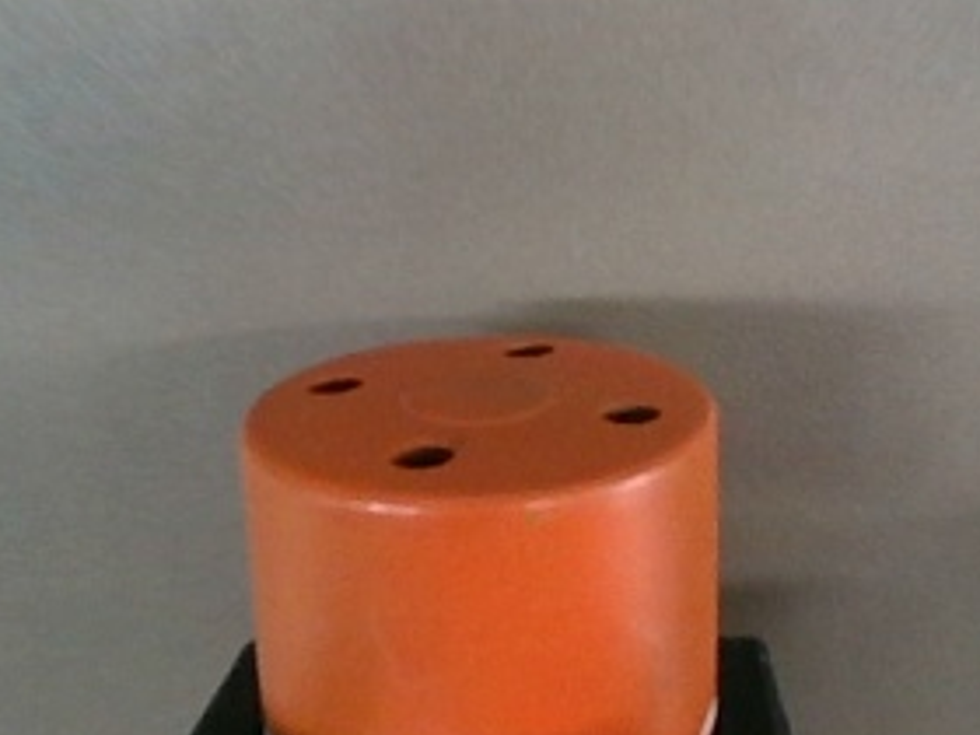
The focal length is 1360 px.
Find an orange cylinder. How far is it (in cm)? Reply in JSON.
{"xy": [484, 516], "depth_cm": 11.4}
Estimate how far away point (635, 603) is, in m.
0.121
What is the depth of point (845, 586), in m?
0.166
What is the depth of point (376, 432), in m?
0.131
